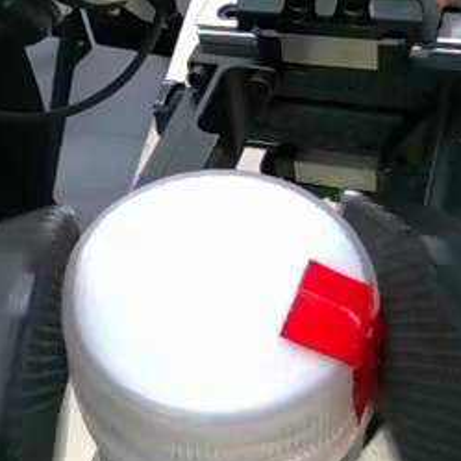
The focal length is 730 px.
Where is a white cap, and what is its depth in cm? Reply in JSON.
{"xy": [221, 415], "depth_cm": 7.2}
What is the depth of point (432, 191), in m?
0.131
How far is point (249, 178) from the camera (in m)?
0.094
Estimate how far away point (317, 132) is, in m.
0.158
